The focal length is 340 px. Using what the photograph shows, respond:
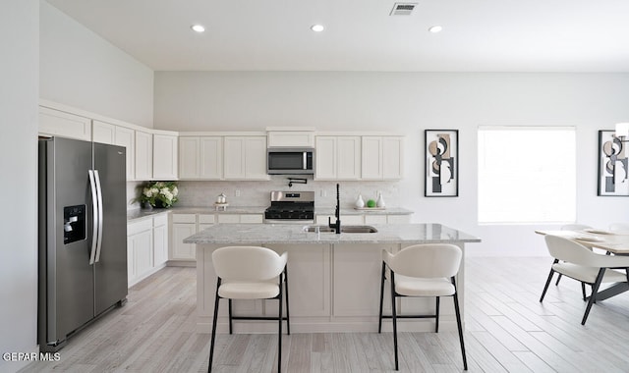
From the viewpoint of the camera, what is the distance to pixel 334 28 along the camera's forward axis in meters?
3.98

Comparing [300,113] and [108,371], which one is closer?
[108,371]

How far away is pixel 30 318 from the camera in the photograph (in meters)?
2.43

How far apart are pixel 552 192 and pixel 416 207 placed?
7.77 ft

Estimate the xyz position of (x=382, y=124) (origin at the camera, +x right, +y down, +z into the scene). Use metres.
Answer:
(1.13, -1.03, 5.62)

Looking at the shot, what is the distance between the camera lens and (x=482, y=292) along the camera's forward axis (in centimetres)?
397

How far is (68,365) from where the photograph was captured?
242cm

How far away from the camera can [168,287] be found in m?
4.20

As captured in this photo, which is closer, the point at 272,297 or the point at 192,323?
the point at 272,297

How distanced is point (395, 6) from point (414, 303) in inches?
113

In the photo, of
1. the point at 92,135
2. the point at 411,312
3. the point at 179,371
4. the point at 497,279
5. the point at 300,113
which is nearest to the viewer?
the point at 179,371

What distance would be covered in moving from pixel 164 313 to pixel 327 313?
1.66 m

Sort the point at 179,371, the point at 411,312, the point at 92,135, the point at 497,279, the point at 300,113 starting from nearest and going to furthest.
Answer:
the point at 179,371, the point at 411,312, the point at 92,135, the point at 497,279, the point at 300,113

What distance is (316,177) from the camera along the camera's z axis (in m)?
5.27

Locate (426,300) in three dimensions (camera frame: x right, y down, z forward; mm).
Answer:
(956, 981, 2924)

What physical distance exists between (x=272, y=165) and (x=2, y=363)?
11.8 ft

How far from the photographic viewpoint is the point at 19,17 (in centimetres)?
234

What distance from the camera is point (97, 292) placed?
3051 millimetres

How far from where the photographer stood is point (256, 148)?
5270 mm

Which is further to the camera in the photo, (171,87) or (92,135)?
(171,87)

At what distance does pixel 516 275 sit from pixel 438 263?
3050mm

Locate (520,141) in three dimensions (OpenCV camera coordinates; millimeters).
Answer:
(3481, -756, 5770)

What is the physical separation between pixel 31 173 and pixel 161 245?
2562 millimetres
